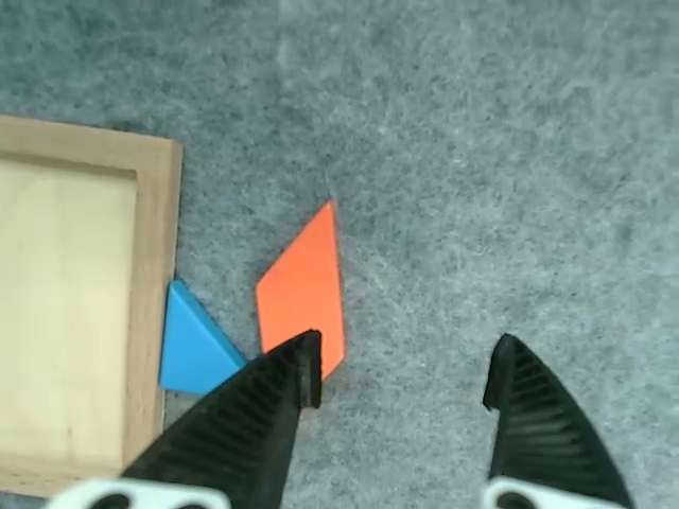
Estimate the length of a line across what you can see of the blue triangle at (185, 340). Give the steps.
True size ≈ 2.0 cm
Opposite edges: (161, 361), (212, 319)
Apparent size = √((212 - 161)² + (361 - 319)²) = 66 px
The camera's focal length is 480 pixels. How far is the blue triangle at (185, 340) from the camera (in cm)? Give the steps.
Distance = focal length × true size / apparent size = 480 × 2.0 / 66 = 14.5 cm
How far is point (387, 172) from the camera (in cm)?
14.8
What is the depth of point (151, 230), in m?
0.143
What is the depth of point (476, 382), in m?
0.160
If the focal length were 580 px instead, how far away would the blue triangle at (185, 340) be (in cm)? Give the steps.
Distance = focal length × true size / apparent size = 580 × 2.0 / 66 = 17.6 cm
